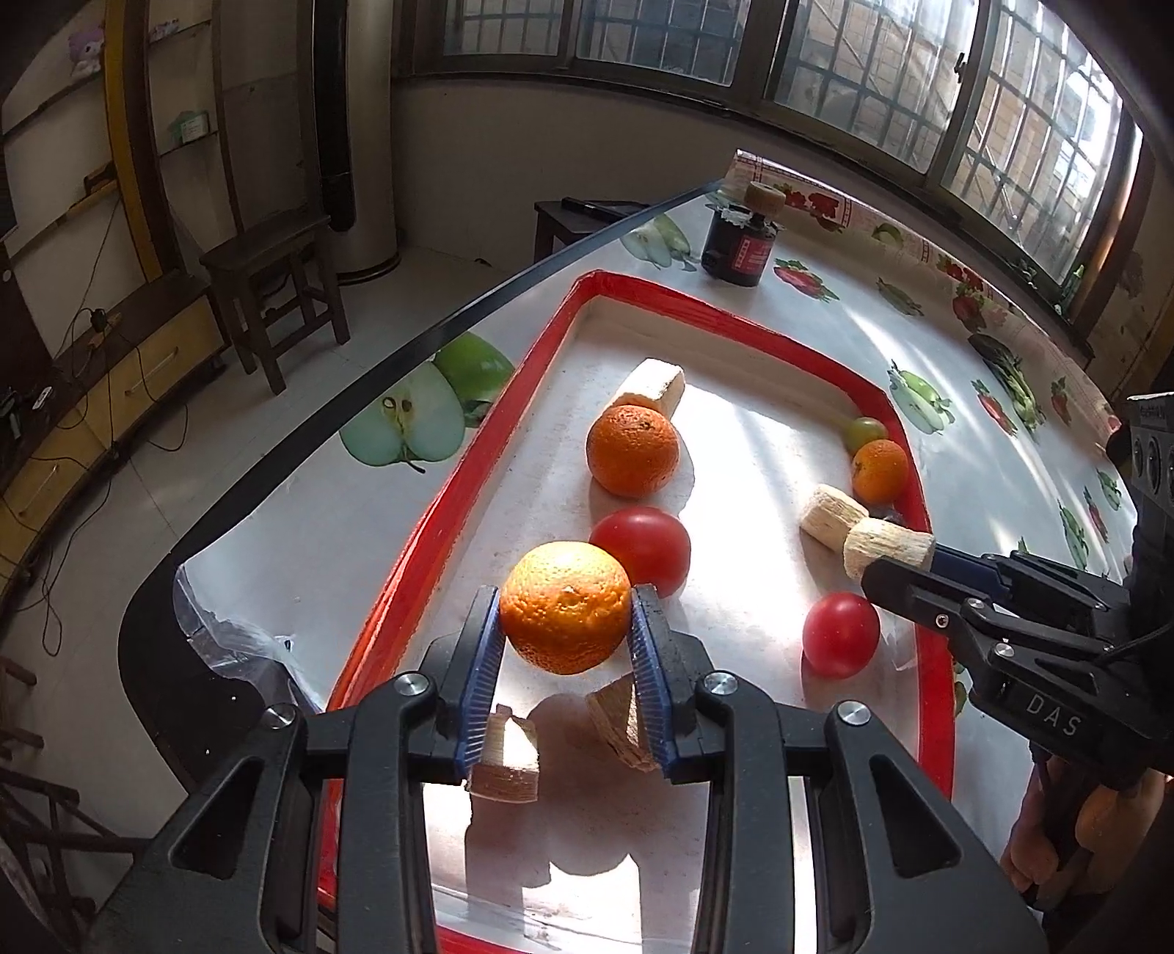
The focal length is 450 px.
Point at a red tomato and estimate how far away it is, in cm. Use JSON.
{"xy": [643, 547], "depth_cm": 13.9}
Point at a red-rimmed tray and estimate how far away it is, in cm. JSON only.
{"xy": [470, 470], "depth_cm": 14.7}
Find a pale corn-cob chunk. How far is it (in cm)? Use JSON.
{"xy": [650, 386], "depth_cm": 18.4}
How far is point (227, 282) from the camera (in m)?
1.003
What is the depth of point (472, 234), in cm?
168.1
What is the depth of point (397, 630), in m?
0.116
